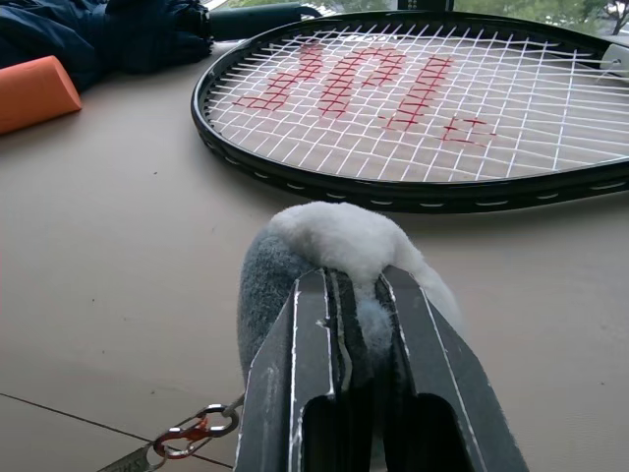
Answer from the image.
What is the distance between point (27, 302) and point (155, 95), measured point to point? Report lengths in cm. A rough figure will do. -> The straight-line distance between point (27, 302) and point (155, 95) is 22 centimetres.
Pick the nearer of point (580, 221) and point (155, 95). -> Out of point (580, 221) and point (155, 95), closest to the camera is point (580, 221).
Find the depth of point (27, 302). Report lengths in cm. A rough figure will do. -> From the viewpoint of this photo, point (27, 302) is 20 centimetres away.
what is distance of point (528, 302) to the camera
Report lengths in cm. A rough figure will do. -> The z-distance from the camera to point (528, 302) is 16 centimetres.
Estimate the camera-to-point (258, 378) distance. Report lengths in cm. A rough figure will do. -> The depth of point (258, 378) is 6 centimetres.
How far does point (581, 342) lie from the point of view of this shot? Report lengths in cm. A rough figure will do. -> Point (581, 342) is at a depth of 15 centimetres.
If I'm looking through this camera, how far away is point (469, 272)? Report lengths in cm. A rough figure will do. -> From the lens, point (469, 272) is about 18 centimetres away.
